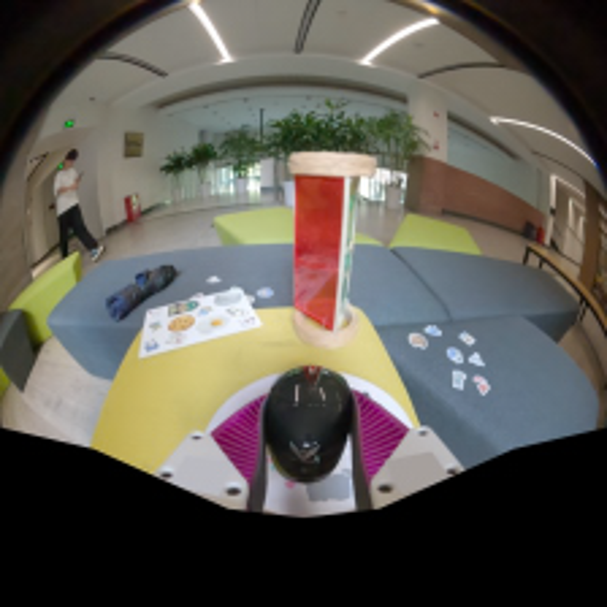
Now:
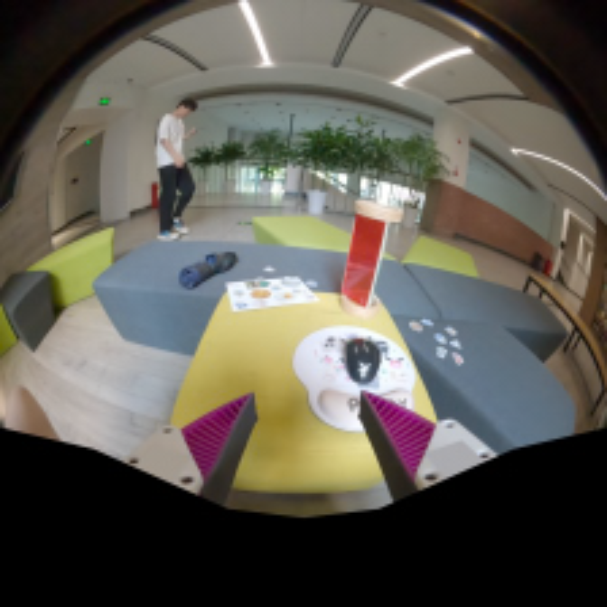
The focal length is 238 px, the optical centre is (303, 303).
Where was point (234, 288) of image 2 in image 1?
[153, 318]
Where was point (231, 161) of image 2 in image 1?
[204, 163]
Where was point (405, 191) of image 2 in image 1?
[385, 172]
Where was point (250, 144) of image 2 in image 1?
[221, 144]
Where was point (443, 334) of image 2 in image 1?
[457, 348]
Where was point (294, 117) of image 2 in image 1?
[263, 112]
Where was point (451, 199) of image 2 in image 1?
[434, 174]
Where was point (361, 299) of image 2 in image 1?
[325, 316]
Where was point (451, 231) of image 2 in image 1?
[438, 208]
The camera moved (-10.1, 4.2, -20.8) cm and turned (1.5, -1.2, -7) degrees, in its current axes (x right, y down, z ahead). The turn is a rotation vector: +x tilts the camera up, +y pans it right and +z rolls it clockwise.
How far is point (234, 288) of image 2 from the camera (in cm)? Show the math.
Match in image 1: (153, 318)
Lens distortion: too large to triangulate
Depth by eye ≈ 59.4 cm
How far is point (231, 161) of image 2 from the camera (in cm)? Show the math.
Match in image 1: (204, 163)
Lens distortion: too large to triangulate
Depth by eye ≈ 525.5 cm
